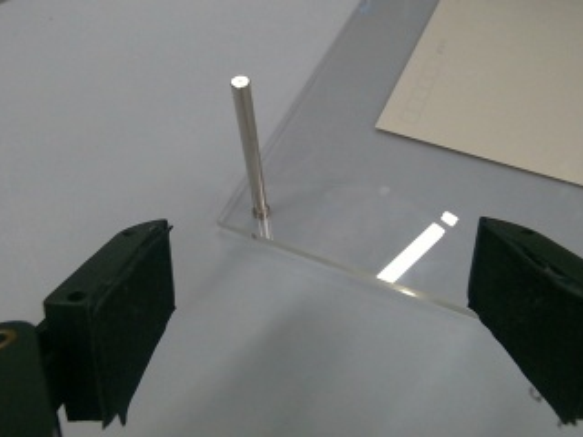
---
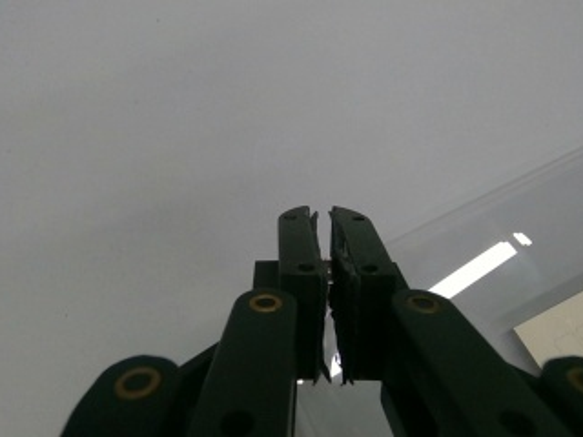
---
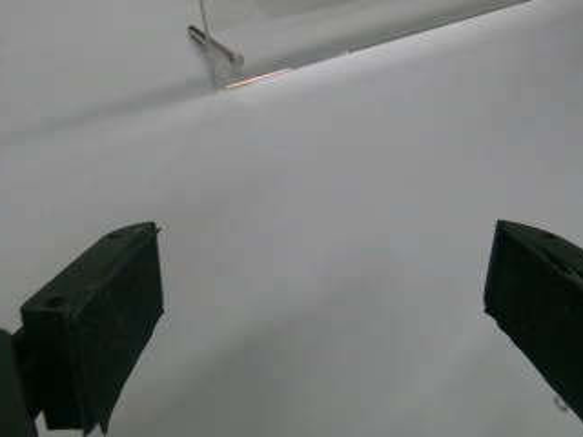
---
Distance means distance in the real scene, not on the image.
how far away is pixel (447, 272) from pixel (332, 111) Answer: ~11.0 cm
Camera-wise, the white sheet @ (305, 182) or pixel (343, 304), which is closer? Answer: Pixel (343, 304)
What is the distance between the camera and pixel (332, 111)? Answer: ~22.5 cm
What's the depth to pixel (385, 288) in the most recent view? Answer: ~15.7 cm
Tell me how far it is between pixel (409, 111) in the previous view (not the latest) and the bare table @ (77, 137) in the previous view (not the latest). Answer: ~14.7 cm
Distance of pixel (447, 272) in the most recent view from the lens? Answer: ~16.4 cm
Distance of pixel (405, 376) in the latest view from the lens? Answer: ~13.7 cm
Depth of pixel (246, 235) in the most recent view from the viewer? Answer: ~16.8 cm
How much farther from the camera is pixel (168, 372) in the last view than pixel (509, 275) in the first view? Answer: 4.8 cm
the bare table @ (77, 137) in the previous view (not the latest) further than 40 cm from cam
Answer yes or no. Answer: No
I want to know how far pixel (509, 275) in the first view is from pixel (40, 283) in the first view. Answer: ~17.2 cm
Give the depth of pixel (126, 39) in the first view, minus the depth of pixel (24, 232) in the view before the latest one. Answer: 12.8 cm
